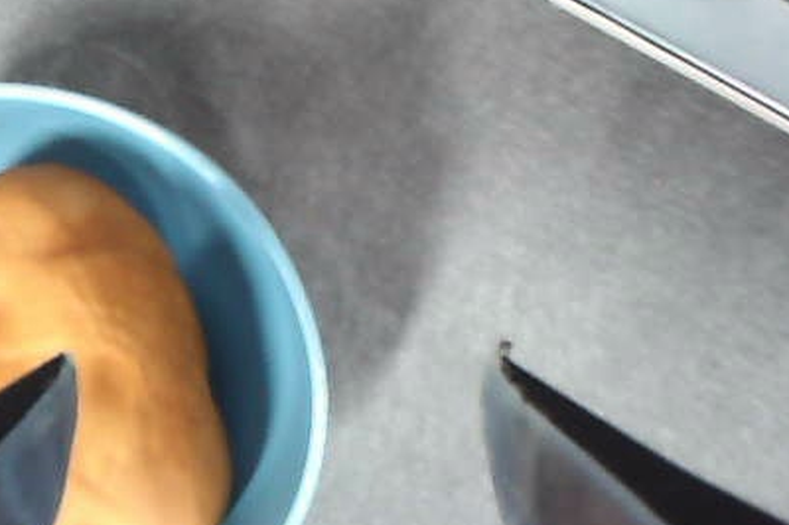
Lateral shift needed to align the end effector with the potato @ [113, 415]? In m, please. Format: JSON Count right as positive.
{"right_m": -0.032}

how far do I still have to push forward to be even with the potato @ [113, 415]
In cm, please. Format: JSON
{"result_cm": 2.2}

